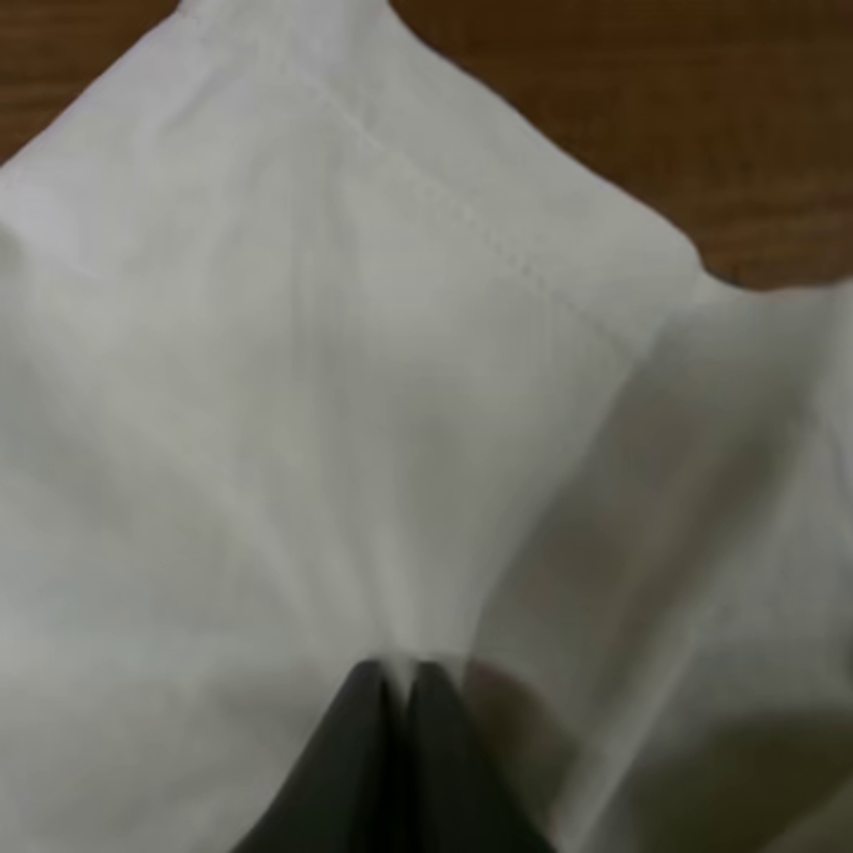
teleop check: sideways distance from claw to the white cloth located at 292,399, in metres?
I'd say 0.016 metres to the left.
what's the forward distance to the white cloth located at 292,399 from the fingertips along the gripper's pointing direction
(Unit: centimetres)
The white cloth located at 292,399: 3.1 centimetres.
